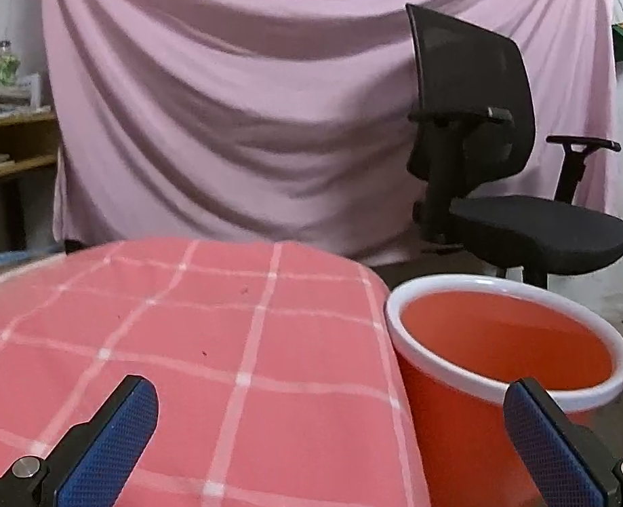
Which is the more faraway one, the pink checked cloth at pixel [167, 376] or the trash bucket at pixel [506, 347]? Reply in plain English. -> The trash bucket sits farther back.
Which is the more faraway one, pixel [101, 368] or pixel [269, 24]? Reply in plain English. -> Pixel [269, 24] sits farther back.
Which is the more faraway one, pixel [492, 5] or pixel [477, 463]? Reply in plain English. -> Pixel [492, 5] sits farther back.
